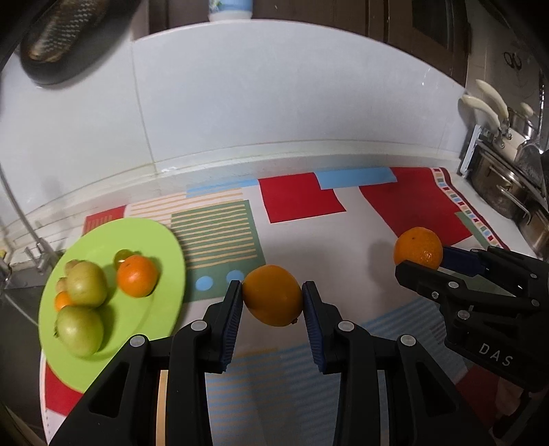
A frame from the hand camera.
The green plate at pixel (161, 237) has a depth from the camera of 21.1 centimetres.
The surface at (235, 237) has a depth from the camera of 23.6 centimetres.
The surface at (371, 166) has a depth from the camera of 33.4 centimetres.
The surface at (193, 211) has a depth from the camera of 26.4 centimetres.
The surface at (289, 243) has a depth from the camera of 23.2 centimetres.
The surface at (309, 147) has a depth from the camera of 30.4 centimetres.
